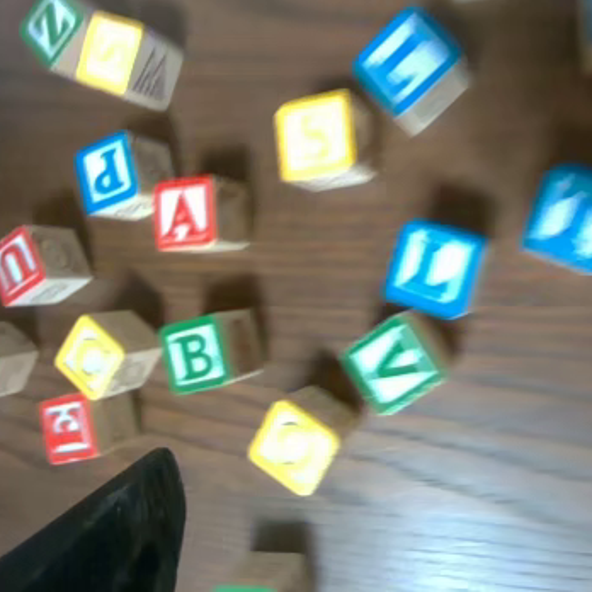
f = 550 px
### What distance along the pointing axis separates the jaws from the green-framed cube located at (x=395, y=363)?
Around 10.6 cm.

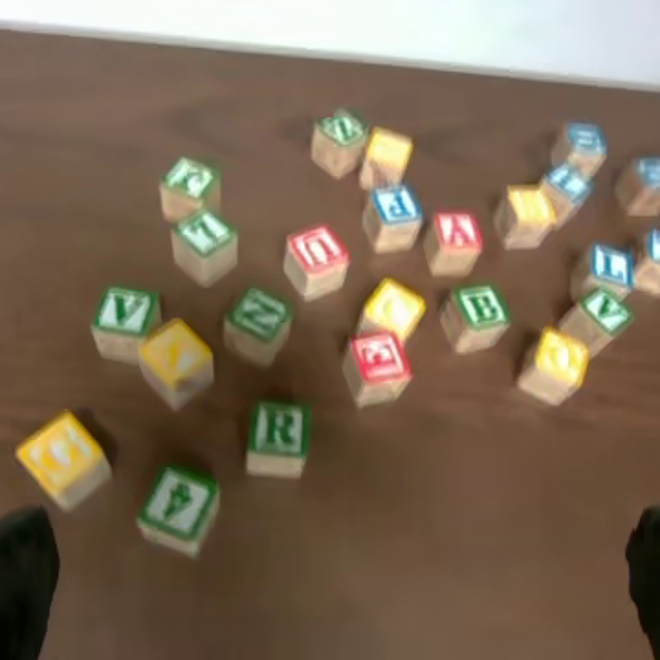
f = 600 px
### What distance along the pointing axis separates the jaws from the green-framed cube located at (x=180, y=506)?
Around 14.7 cm.

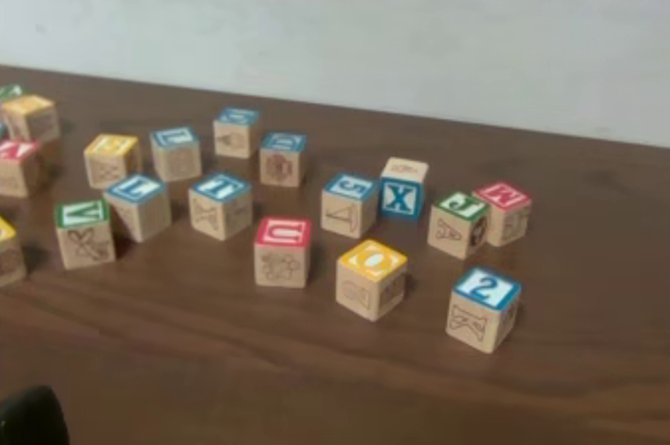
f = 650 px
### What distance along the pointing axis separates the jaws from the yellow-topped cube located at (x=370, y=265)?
Around 24.4 cm.

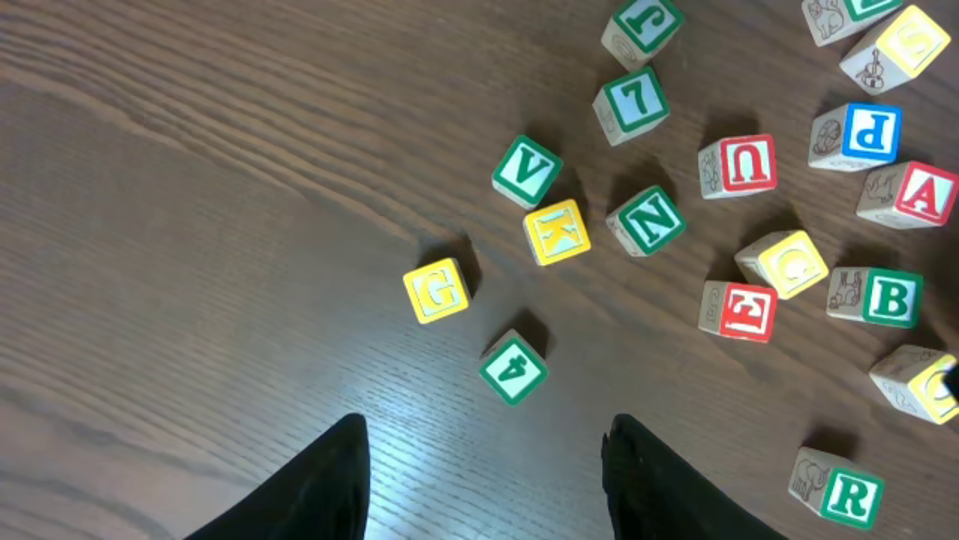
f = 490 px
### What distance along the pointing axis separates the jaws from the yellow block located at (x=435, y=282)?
Around 17.3 cm.

